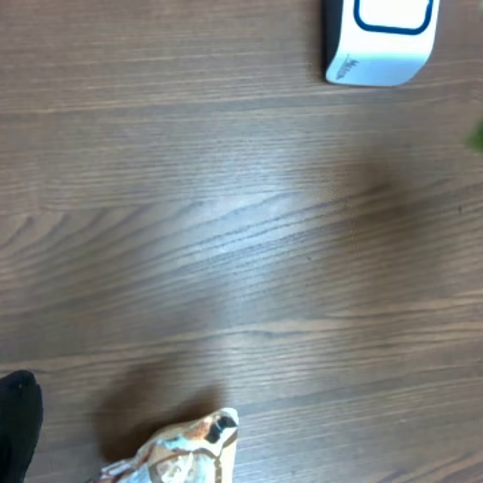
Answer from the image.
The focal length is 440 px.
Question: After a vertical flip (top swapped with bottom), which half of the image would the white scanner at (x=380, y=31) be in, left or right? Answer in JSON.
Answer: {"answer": "right"}

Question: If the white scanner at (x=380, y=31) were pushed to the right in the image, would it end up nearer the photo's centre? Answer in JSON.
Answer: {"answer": "no"}

